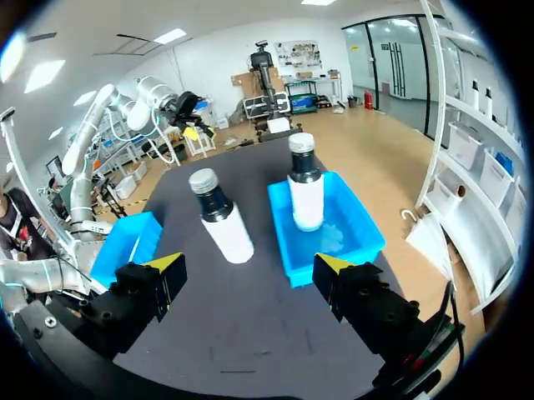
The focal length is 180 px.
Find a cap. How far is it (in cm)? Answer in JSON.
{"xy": [203, 181], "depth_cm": 23.7}
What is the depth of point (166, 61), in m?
2.870
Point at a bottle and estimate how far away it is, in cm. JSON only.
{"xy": [221, 218], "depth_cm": 26.7}
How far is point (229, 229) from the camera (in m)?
0.283
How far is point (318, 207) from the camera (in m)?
0.319
